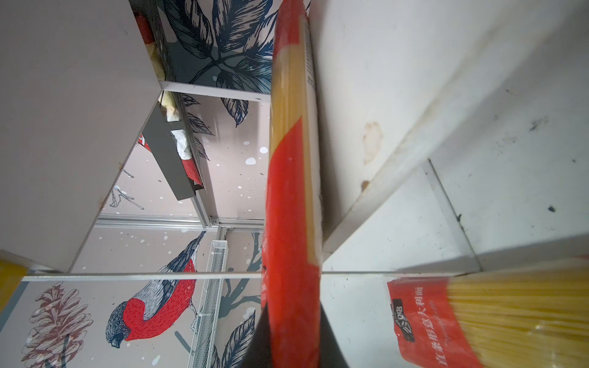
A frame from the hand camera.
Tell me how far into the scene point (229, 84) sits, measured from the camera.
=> 433 millimeters
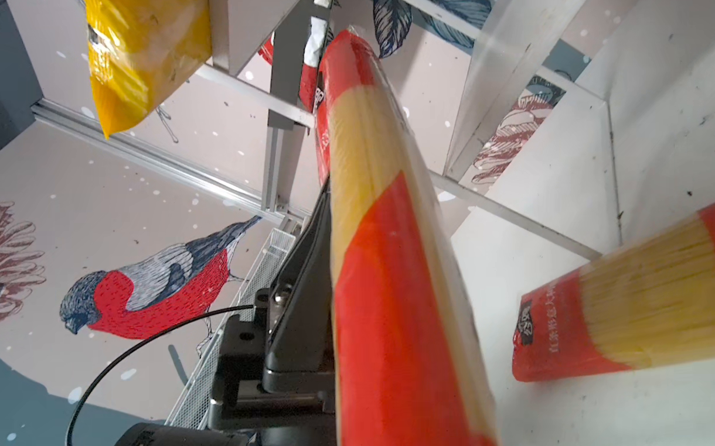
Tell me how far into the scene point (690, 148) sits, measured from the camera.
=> 260 millimeters
